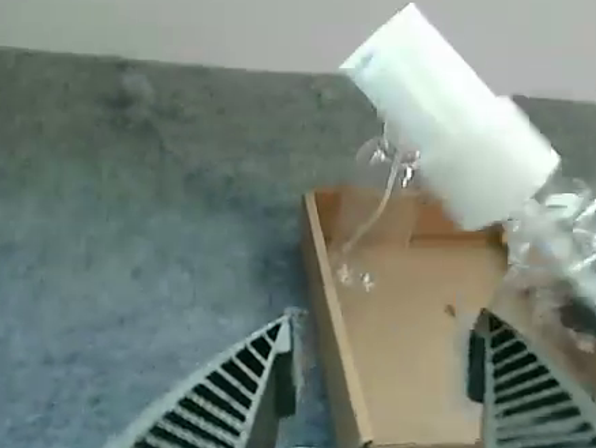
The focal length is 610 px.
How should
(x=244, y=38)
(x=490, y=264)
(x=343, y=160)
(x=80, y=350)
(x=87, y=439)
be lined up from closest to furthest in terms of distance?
(x=87, y=439) < (x=80, y=350) < (x=490, y=264) < (x=343, y=160) < (x=244, y=38)

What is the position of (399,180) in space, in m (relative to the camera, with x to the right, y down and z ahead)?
(0.048, -0.020, 0.286)

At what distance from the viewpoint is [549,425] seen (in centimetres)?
8.4

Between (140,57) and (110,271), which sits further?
(140,57)

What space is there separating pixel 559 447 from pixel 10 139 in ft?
1.253

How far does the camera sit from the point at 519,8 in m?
0.480

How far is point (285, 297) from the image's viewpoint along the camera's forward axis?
13.19 inches

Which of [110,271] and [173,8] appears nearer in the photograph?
[110,271]

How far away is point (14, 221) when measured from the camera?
34.6 centimetres

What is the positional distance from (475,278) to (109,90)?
27.5cm

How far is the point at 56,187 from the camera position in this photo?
1.203 ft

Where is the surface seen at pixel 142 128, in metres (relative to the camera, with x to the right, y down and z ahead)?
(-0.102, -0.062, 0.413)

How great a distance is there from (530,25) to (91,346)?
408 mm

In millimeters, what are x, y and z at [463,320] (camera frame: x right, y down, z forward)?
(93, 54, 340)

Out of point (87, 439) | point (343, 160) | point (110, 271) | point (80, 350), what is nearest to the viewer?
point (87, 439)

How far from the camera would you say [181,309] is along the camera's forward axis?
32.1cm

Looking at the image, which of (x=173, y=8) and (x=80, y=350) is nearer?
(x=80, y=350)

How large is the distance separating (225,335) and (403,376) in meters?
0.093

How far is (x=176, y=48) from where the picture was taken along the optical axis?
46.5cm

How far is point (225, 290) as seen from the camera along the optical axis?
333mm

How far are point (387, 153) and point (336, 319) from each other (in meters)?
0.080

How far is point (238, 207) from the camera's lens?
0.376 meters

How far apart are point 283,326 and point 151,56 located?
1.267 feet
